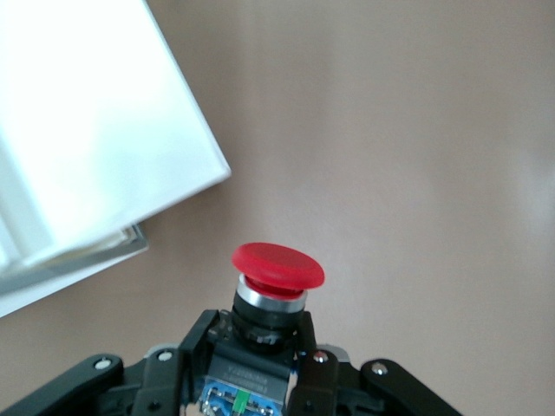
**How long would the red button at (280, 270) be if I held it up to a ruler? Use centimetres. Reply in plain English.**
The overall length of the red button at (280, 270) works out to 3.8 centimetres.

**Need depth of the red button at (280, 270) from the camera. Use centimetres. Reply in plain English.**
The camera is separated from the red button at (280, 270) by 13.1 centimetres.

